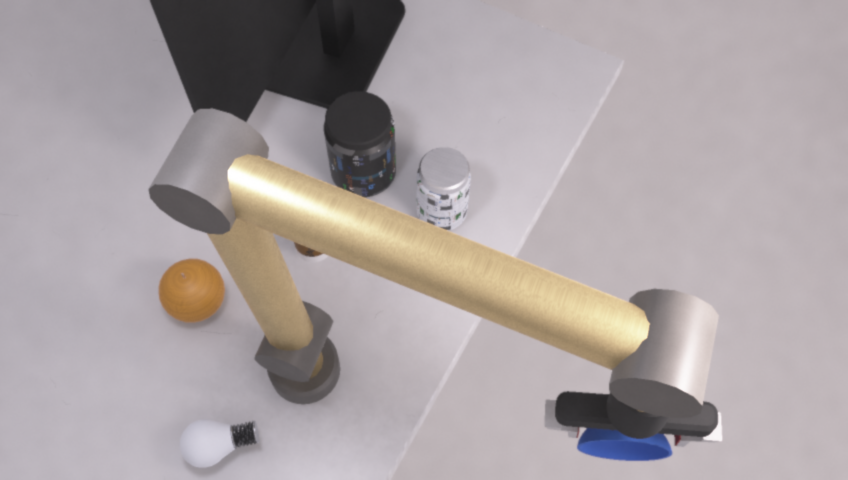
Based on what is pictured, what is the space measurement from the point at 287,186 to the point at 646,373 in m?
0.267

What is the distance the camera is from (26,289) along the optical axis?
3.241 feet

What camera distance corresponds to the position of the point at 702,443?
175.2 centimetres

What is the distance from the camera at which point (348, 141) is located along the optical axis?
3.115 ft

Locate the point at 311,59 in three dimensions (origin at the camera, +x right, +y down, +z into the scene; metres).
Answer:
(-0.158, -0.254, 1.148)

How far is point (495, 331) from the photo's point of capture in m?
1.869

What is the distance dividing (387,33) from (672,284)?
3.509 ft

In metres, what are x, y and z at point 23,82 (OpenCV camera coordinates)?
(-0.557, -0.219, 1.136)

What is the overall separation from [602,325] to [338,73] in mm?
706

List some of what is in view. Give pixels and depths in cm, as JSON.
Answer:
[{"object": "bowl", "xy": [623, 447], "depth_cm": 80.3}, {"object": "jar", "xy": [360, 143], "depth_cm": 94.9}]

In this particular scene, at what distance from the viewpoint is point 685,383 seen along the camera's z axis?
51.7 cm

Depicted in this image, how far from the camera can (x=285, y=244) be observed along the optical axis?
1.020 m

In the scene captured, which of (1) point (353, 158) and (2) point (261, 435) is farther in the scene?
(1) point (353, 158)

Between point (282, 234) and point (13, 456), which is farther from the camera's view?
point (13, 456)

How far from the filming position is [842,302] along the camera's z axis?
1.912 metres

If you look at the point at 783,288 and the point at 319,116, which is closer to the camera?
the point at 319,116

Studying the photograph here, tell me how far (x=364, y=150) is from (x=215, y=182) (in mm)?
423

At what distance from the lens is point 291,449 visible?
90.0cm
